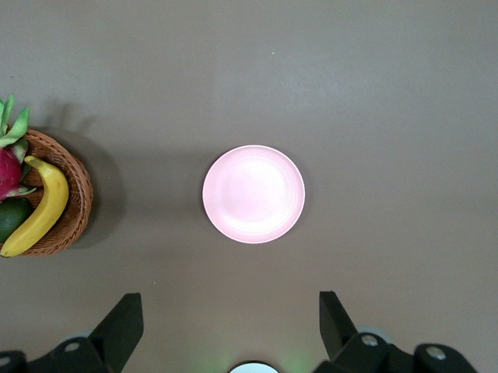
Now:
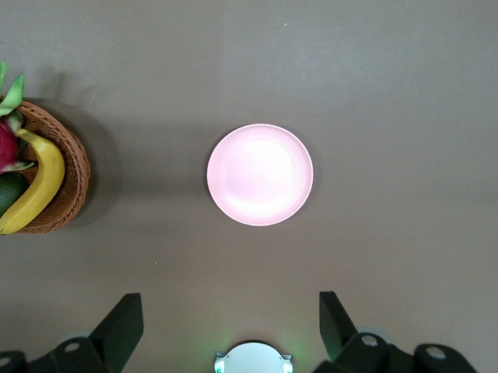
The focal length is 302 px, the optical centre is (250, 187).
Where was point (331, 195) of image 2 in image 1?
[323, 212]
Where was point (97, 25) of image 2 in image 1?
[99, 59]
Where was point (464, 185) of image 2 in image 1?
[453, 198]
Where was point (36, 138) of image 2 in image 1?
[43, 164]
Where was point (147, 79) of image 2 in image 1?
[145, 107]
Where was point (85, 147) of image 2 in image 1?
[89, 172]
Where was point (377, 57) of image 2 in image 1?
[360, 80]
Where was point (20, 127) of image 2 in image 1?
[25, 154]
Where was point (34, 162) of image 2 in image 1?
[37, 187]
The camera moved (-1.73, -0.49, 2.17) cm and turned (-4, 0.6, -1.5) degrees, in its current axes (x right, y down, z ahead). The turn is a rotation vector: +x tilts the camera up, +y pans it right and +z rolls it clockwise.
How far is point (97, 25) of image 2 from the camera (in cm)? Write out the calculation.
Same point in image 1: (99, 59)
Lens distortion: small
Corrected for the turn = (99, 59) rotated by (4, -0.6, 1.5) degrees = (94, 28)
Parallax in x = 94 - 97 = -3 px, too small to triangulate
Depth by eye ≈ 50.0 cm
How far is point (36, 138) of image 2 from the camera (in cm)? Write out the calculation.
Same point in image 1: (43, 164)
Lens distortion: small
Corrected for the turn = (43, 164) rotated by (4, -0.6, 1.5) degrees = (37, 137)
Parallax in x = 37 - 36 = 1 px, too small to triangulate
Depth by eye ≈ 49.4 cm
